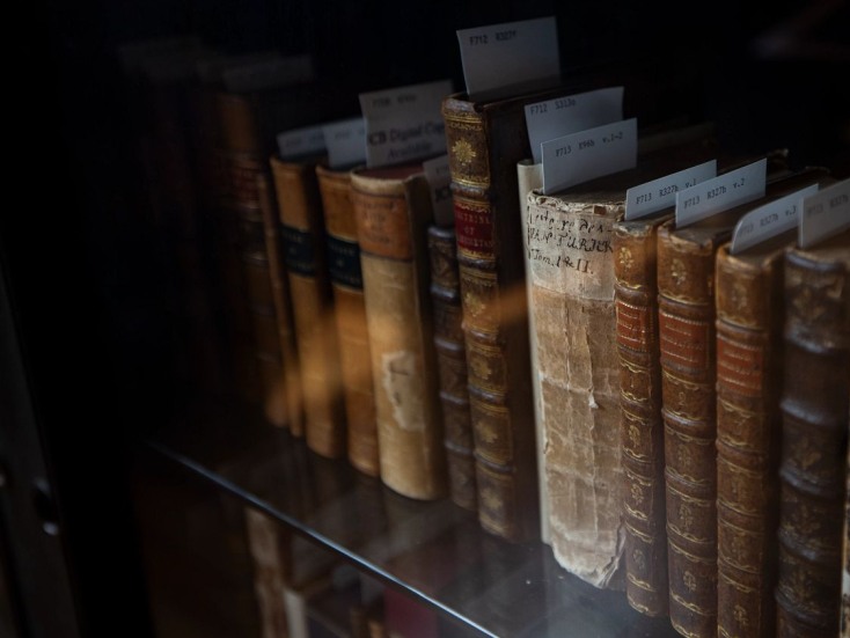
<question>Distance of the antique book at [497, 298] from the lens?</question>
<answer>approximately 30.0 inches</answer>
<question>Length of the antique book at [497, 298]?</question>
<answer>approximately 8.5 inches</answer>
